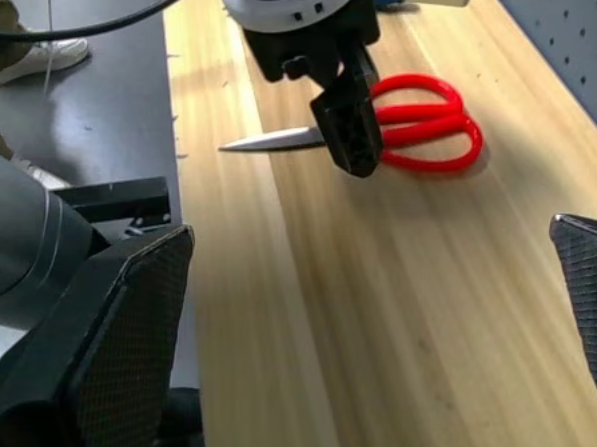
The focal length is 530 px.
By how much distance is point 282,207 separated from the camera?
29.7 cm

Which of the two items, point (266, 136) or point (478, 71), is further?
point (478, 71)

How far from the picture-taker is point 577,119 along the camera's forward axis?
1.178 feet

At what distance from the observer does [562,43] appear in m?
0.374

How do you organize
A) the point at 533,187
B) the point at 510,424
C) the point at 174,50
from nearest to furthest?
1. the point at 510,424
2. the point at 533,187
3. the point at 174,50

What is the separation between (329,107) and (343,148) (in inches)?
1.09

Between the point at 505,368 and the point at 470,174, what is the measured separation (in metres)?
0.126

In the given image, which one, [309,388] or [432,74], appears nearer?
[309,388]

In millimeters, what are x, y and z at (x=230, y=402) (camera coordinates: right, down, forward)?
(-29, 77, 232)

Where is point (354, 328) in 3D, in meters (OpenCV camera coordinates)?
(0.027, 0.051, 0.255)

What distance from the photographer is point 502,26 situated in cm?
42.0

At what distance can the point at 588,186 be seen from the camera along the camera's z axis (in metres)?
0.322

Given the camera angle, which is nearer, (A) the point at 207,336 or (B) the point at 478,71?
(A) the point at 207,336

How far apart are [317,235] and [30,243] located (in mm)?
177

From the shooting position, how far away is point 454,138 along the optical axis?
0.340 metres

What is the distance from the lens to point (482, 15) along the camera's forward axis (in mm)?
427

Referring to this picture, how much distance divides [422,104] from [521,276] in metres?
0.135

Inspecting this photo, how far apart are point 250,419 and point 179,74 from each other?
237mm

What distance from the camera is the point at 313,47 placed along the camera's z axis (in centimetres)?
23.9

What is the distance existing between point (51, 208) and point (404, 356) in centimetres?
24.4

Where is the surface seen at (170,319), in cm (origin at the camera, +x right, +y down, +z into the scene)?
(-2.1, 1.6, 9.0)

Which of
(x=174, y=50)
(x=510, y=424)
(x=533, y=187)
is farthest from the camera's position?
(x=174, y=50)

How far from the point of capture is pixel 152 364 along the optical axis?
82 millimetres
